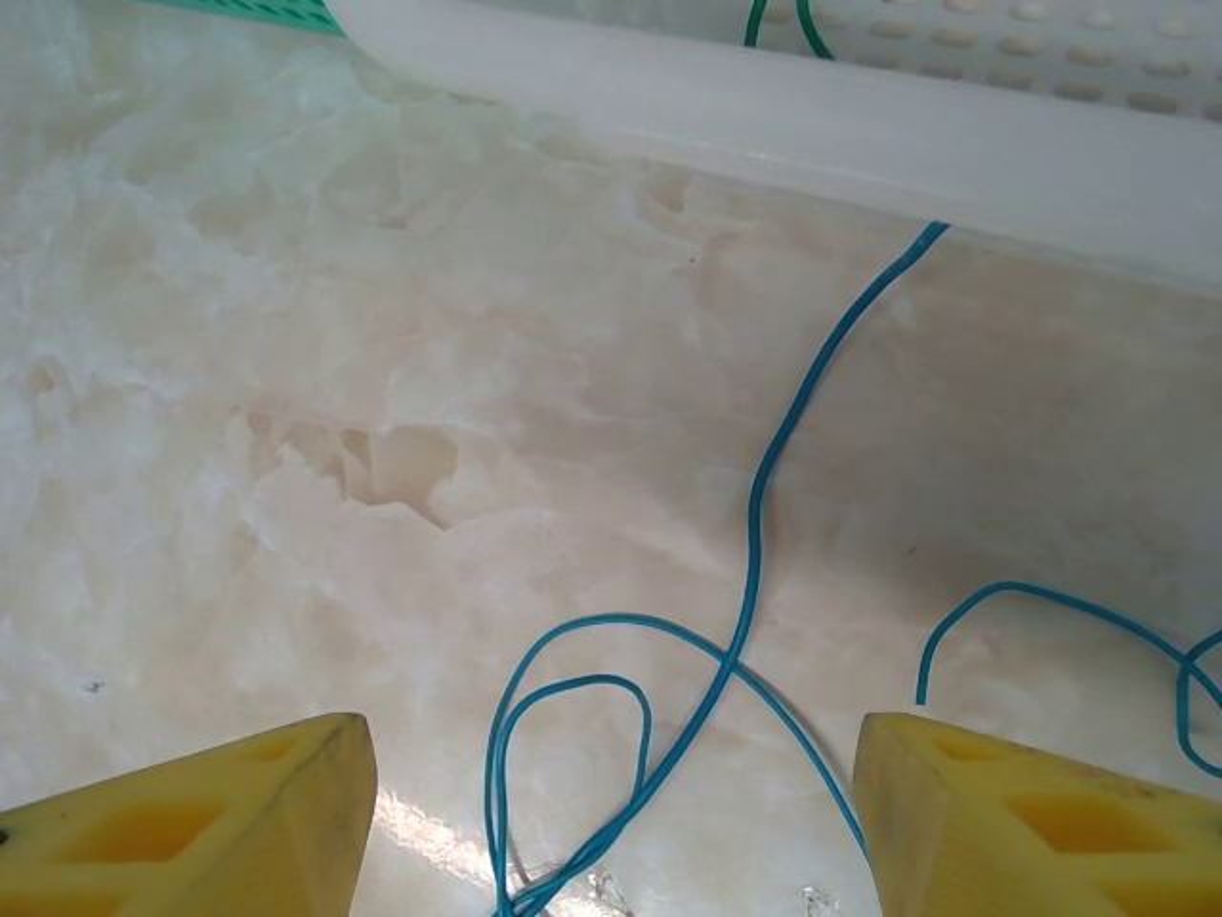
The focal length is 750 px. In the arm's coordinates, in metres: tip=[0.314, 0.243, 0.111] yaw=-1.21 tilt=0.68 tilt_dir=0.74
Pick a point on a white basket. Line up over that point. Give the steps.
White basket: pixel (1096, 161)
Spot straight below the gripper: (729, 675)
Gap right in the picture: about 0.058 m
Gap up in the picture: about 0.066 m
Picture right, in the arm's axes = (cos(yaw), sin(yaw)) = (cos(-1.21), sin(-1.21)) = (0.353, -0.936)
Picture up, in the arm's axes = (-sin(yaw), cos(yaw)) = (0.936, 0.353)
Move = gap right * picture right + gap up * picture up = 0.058 * (0.353, -0.936) + 0.066 * (0.936, 0.353) = (0.082, -0.031) m
New position = tip + move = (0.314, 0.243) + (0.082, -0.031) = (0.396, 0.212) m
Length of the move = sqrt(0.082^2 + (-0.031)^2) = 0.088 m
Lined up to begin with (within 0.02 m)? 0.088 >= 0.02, so no
